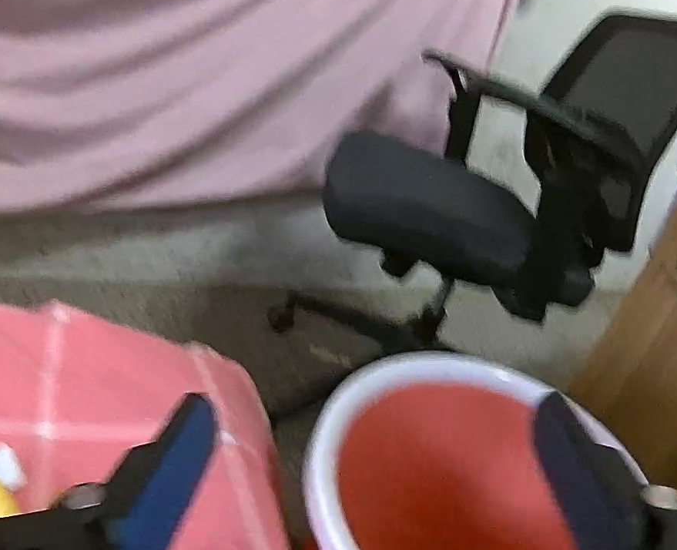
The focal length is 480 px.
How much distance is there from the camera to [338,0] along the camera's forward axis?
2.826 ft

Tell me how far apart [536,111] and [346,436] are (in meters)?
0.351

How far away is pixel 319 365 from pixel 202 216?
17.40 inches

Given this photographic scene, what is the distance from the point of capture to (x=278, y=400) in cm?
94.9

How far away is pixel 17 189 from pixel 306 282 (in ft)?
2.595

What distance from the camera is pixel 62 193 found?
2.714 feet

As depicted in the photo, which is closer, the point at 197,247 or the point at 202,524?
the point at 202,524

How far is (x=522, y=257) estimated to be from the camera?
58.8cm

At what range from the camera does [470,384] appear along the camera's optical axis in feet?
1.263

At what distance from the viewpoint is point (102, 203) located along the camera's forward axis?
0.893 metres

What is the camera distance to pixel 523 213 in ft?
2.605

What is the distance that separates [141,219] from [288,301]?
0.399m

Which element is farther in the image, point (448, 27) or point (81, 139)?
point (448, 27)

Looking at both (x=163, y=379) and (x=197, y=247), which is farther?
(x=197, y=247)

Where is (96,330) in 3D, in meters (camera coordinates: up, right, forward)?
(-0.036, -0.159, 0.281)

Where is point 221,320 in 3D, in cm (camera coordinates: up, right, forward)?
(-10.7, -27.9, 110.0)

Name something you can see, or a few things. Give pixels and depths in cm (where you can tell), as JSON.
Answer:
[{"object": "black office chair", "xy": [490, 210]}, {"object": "pink sheet", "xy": [136, 10], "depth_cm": 72.4}]

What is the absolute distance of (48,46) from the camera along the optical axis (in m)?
0.684
